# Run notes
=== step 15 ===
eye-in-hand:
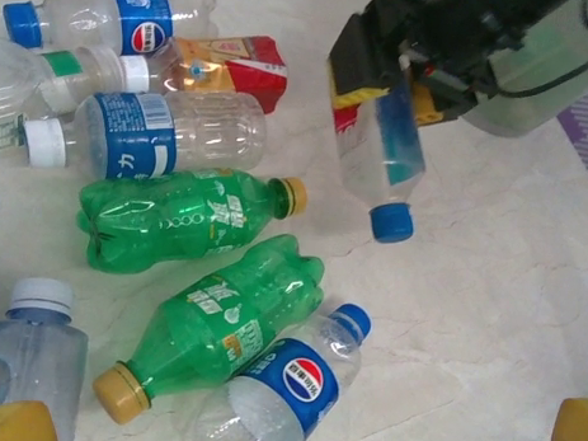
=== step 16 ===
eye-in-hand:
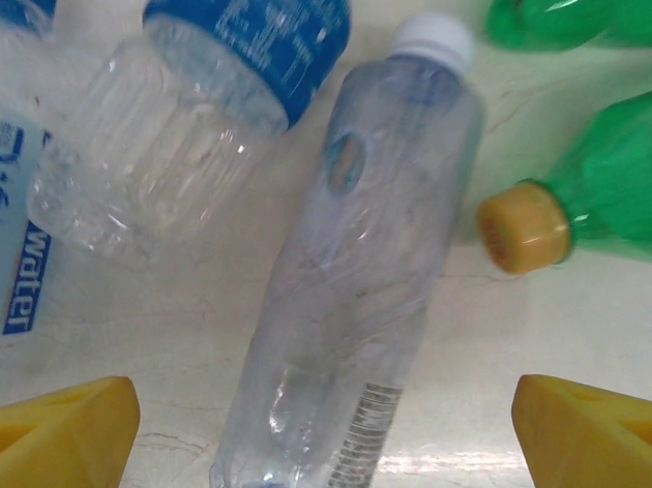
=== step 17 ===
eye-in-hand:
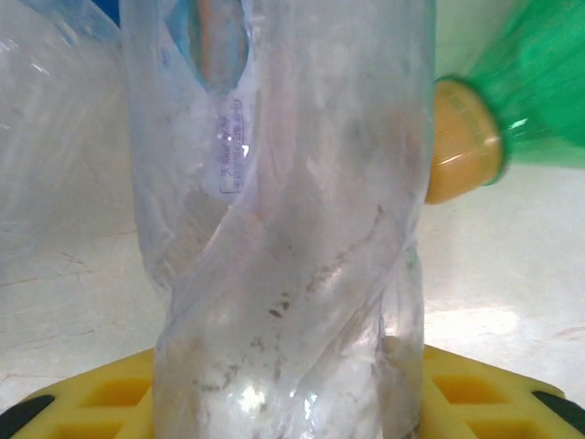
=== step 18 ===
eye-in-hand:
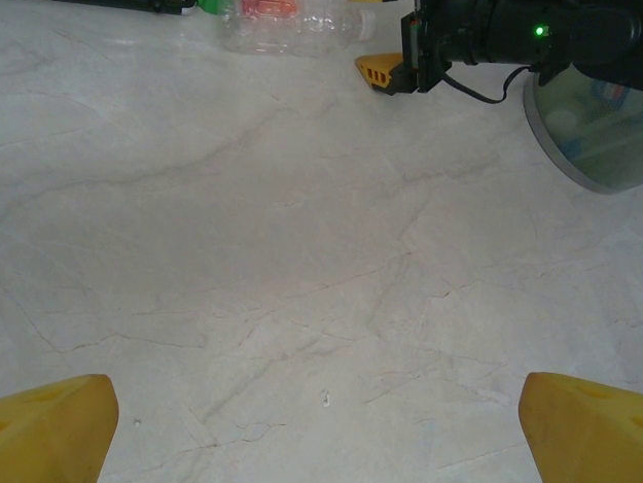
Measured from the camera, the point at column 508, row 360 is 39.4 cm away.
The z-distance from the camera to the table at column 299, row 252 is 34.9 cm.
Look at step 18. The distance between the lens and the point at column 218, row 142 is 35.6 cm.
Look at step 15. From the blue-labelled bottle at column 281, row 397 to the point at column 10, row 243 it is 19.5 cm.
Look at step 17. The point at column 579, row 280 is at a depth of 13.5 cm.
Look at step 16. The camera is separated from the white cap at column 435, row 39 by 14.1 cm.
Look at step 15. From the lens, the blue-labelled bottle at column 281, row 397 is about 28.3 cm away.
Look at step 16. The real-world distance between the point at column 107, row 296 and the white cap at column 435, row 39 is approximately 16.3 cm.
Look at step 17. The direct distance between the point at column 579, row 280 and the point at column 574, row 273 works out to 0.4 cm.
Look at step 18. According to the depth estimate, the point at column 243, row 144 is 36.5 cm from the camera.
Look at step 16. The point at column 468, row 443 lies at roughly 16.6 cm from the camera.
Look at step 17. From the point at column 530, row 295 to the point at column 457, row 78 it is 9.3 cm.
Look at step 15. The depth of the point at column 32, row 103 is 31.7 cm.
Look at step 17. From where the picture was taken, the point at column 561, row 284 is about 13.5 cm away.
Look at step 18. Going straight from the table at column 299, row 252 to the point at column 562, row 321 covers 30.4 cm.
